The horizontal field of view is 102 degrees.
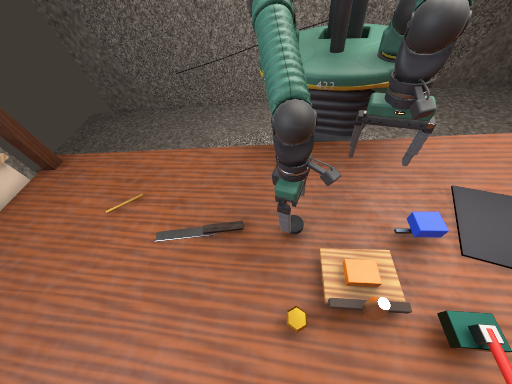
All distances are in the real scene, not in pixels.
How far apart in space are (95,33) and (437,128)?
3.70 m

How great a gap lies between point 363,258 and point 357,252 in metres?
0.02

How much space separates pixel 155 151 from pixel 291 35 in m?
0.83

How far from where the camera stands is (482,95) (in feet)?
7.35

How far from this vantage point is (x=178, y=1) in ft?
6.62

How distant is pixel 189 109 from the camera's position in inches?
113.32

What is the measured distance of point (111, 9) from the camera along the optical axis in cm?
210.9

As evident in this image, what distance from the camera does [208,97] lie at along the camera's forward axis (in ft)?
9.07

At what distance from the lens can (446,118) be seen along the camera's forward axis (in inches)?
82.36

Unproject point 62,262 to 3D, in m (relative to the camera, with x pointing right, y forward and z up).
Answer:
(-0.628, 0.677, -0.229)

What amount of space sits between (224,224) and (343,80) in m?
0.58

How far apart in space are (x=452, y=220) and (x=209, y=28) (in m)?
2.59

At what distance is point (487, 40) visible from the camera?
2.06m

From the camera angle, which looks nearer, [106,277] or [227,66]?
[106,277]

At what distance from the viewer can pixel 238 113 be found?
104.42 inches

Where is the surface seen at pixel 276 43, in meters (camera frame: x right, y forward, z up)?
(0.034, 0.346, 0.246)

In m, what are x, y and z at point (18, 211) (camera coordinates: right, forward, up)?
(-0.968, 0.851, -0.080)

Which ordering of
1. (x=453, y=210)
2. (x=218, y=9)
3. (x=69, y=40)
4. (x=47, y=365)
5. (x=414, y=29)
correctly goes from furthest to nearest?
(x=69, y=40) → (x=218, y=9) → (x=453, y=210) → (x=47, y=365) → (x=414, y=29)

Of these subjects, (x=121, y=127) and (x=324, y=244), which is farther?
(x=121, y=127)

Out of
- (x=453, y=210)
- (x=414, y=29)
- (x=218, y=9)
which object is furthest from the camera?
(x=218, y=9)

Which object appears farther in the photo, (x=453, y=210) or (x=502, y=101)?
(x=502, y=101)

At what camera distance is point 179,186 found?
819 mm

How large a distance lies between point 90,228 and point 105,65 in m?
2.76
